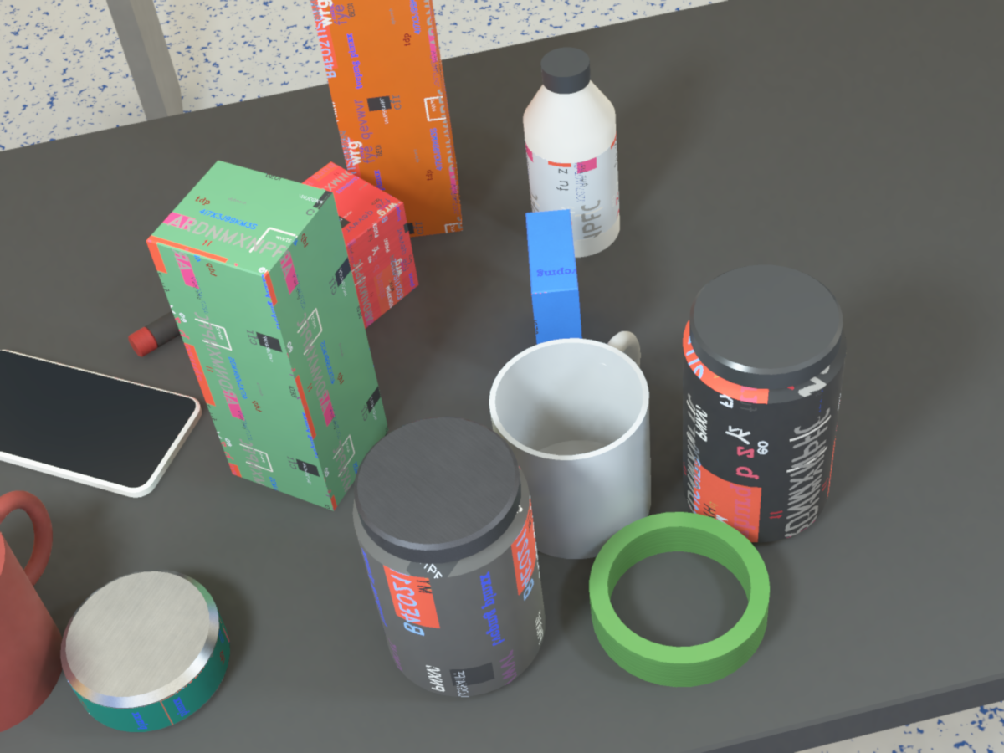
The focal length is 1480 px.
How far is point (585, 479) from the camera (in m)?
0.777
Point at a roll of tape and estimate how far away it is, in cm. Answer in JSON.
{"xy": [687, 540], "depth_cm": 81.9}
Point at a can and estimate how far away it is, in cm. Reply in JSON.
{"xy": [145, 651], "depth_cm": 77.6}
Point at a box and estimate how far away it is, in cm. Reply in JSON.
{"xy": [553, 275], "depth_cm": 85.8}
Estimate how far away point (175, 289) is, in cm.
76.9
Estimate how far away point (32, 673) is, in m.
0.784
